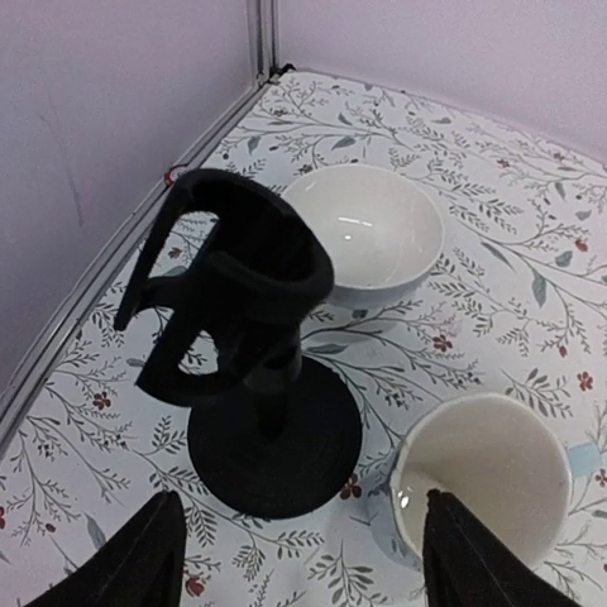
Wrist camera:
- Someone who gets it wrong says the mug is on which side of the gripper in the camera view, right or left?
- left
- A hand reaching in from which edge of the photo is less likely to knock the mug, right or left?
- left
